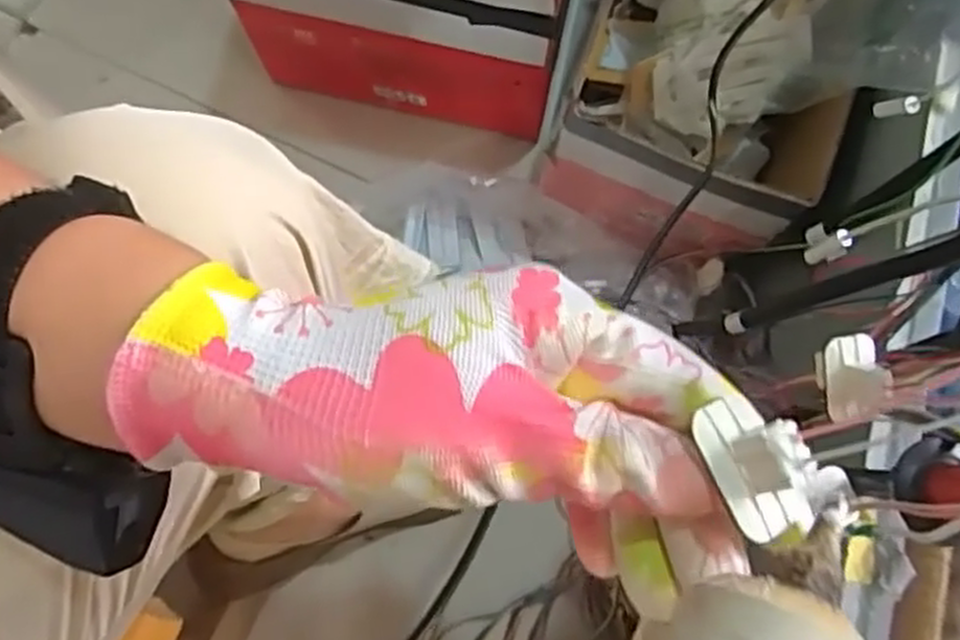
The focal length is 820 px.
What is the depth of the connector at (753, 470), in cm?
18.7
